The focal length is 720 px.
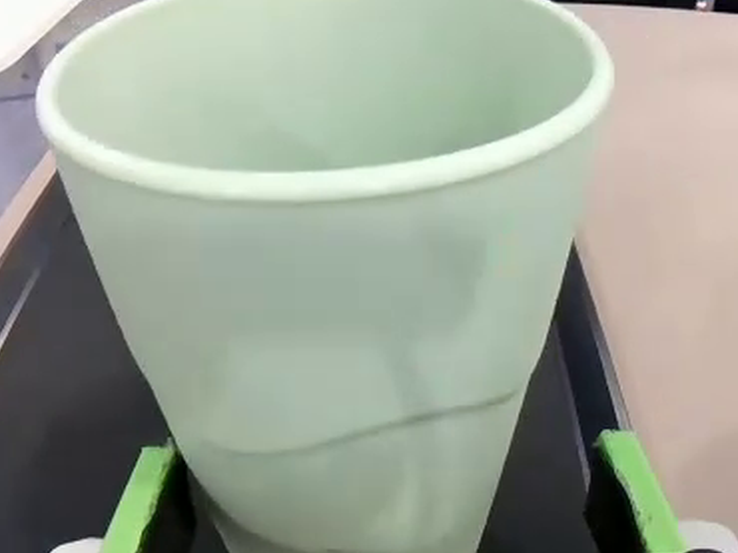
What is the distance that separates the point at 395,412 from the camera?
0.10 meters

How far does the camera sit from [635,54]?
0.51m

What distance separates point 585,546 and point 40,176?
1.199ft

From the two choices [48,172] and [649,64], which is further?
[649,64]

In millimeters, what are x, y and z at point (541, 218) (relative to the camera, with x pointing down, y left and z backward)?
(-7, -20, -83)

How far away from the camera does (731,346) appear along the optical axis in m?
0.27

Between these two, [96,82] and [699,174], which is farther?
[699,174]

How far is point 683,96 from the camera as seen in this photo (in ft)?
1.48

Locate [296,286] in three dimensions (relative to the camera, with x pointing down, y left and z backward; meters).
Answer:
(0.001, 0.008, -0.075)

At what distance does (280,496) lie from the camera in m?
0.11

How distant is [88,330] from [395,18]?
0.739 ft

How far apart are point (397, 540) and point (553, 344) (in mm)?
165

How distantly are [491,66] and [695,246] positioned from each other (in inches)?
9.72

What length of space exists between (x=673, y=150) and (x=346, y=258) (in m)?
0.37

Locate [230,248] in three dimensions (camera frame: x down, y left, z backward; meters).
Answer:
(-0.003, 0.014, -0.073)

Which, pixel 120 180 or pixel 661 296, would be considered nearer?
pixel 120 180

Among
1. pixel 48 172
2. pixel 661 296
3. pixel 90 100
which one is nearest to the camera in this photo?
pixel 90 100

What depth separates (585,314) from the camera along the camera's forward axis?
27.2 cm

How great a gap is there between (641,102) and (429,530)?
38.8 centimetres

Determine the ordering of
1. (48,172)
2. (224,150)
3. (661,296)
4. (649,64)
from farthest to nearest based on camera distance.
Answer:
1. (649,64)
2. (48,172)
3. (661,296)
4. (224,150)

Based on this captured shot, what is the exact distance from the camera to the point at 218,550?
8.56 inches

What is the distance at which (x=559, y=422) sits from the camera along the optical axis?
0.25m

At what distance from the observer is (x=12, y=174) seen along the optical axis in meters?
2.17
